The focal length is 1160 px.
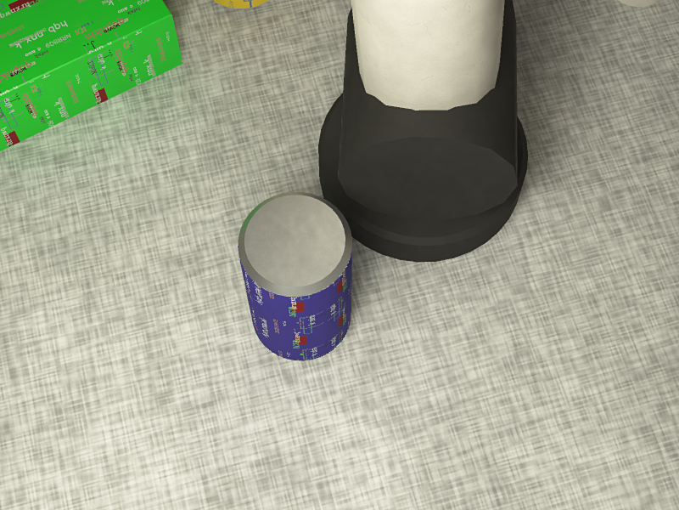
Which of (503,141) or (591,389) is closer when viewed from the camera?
(503,141)

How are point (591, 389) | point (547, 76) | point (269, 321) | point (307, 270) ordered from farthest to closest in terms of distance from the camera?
point (547, 76) > point (591, 389) > point (269, 321) > point (307, 270)

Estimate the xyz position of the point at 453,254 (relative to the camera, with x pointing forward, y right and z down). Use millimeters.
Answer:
(780, 77, 0)

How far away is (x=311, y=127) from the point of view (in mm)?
832

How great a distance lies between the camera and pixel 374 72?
0.653 m

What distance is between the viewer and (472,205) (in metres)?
0.730

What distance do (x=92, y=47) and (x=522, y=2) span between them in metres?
0.323

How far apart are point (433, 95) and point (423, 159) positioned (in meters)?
0.045

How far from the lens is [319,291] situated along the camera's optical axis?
0.655 metres

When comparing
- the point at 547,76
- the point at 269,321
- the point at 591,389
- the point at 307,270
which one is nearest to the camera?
the point at 307,270

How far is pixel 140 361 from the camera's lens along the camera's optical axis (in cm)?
76.1

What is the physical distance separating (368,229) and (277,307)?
117 mm

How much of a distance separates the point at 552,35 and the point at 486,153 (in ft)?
0.768

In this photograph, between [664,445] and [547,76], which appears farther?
[547,76]

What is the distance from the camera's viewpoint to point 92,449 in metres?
0.737

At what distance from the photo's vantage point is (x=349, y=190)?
0.721 metres

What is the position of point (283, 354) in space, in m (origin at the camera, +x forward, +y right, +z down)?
(0.751, -0.036, 0.065)

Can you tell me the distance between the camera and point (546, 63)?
854 millimetres

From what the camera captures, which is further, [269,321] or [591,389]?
[591,389]

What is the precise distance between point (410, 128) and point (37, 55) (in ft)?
0.929

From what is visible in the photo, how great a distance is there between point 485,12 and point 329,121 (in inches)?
8.51

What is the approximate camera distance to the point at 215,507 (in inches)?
28.44

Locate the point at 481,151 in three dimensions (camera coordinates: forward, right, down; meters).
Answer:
(0.667, 0.082, -0.059)
